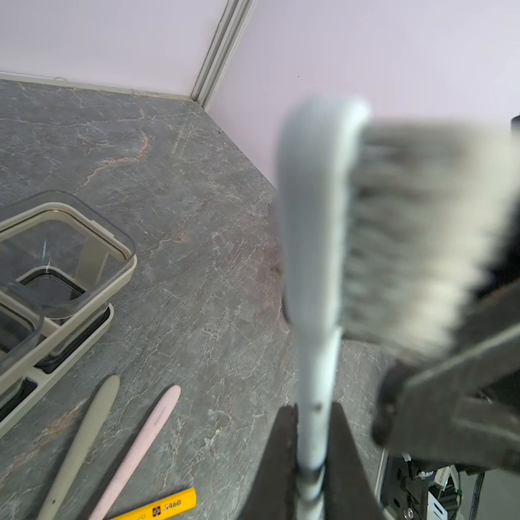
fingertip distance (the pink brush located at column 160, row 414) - 0.230 m.
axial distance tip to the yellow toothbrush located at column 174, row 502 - 0.065 m.
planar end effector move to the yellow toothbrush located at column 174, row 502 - Left: 0.103 m / down: 0.187 m.
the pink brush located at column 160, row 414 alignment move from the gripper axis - Left: 0.128 m / down: 0.153 m.
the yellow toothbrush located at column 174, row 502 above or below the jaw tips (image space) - Below.
